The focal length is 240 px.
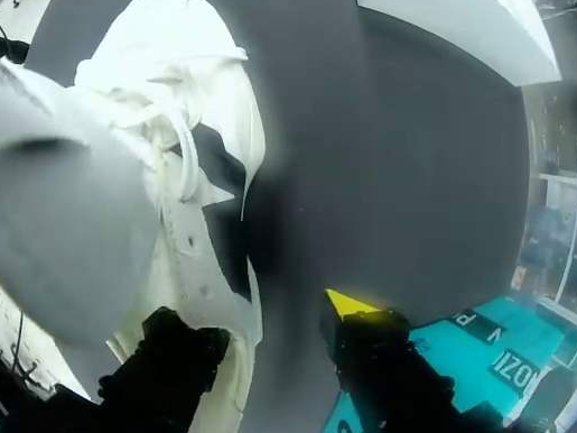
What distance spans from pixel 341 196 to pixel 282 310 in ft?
0.344

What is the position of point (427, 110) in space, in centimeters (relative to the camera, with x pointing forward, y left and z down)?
(17.3, -12.8, -9.4)

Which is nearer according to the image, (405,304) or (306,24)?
(306,24)

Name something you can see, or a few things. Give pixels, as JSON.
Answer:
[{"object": "shoe", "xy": [198, 158]}]

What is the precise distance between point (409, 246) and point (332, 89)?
5.95 inches

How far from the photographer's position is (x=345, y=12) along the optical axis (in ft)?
0.474

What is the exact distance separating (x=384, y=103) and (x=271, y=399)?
0.326 metres

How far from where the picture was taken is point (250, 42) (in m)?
0.142

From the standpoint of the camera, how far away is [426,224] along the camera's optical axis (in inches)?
7.71

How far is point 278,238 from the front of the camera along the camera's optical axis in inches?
6.93

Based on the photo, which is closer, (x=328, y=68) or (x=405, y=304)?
(x=328, y=68)

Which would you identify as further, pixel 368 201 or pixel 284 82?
pixel 368 201

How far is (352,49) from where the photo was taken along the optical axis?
15.3 centimetres

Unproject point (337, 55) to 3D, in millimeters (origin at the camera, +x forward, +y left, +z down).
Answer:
(153, -40, -126)

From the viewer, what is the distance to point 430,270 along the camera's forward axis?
8.21 inches

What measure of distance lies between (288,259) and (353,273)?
5.8 cm

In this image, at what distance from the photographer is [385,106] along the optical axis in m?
0.167

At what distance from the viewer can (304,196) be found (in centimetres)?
17.3
